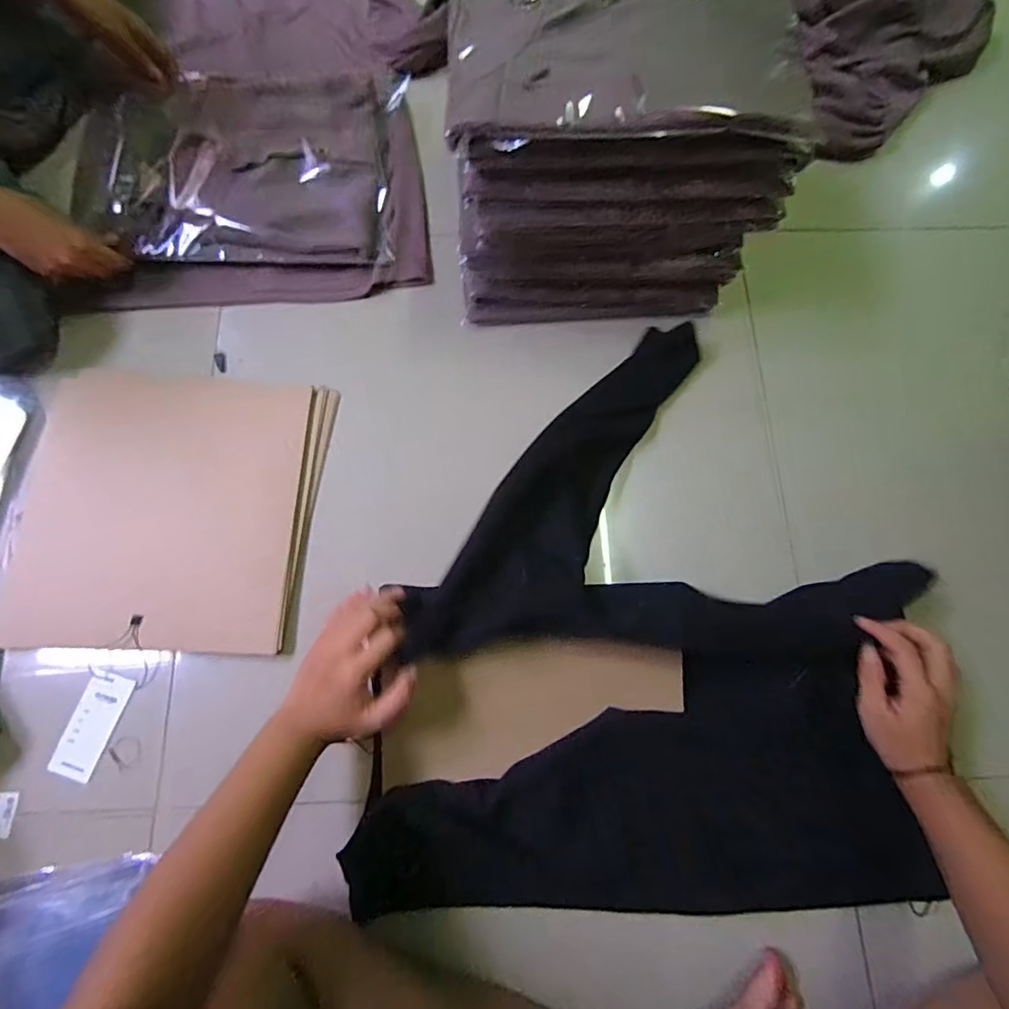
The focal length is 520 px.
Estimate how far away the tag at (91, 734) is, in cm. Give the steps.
Endpoints: (117, 674), (65, 778)
True size ≈ 10.3 cm
Size in the image = √((117 − 65)² + (778 − 674)²) = 116 px
Distance from the camera = focal length × true size / size in the image = 520 × 10.3 / 116 = 46.2 cm
